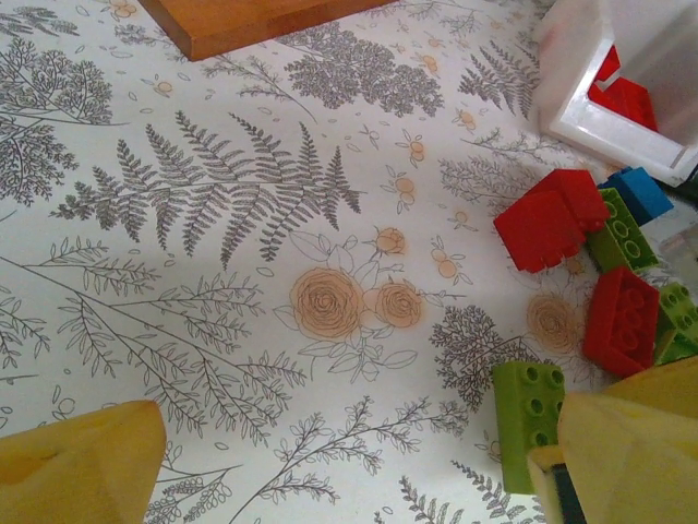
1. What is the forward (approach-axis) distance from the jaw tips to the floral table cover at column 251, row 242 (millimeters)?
About 138 mm along the axis.
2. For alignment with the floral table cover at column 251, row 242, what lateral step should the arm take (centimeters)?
Should be 5.6 cm left.
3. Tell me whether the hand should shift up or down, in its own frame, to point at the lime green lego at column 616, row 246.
It's down.
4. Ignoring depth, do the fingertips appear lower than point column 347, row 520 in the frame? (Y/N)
N.
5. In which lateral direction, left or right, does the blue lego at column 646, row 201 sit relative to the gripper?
Looks like right.
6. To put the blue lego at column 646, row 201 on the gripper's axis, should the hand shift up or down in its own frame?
The gripper should go down.
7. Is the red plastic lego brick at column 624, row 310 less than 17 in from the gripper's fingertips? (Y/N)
Y
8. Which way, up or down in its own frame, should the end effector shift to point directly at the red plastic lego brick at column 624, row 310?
It's down.
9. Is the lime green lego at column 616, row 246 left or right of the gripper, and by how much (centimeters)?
Probably 17.5 cm right.
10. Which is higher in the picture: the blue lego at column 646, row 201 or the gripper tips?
The blue lego at column 646, row 201 is higher in the picture.
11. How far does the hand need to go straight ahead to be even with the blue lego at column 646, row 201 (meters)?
Looks like 0.222 m.
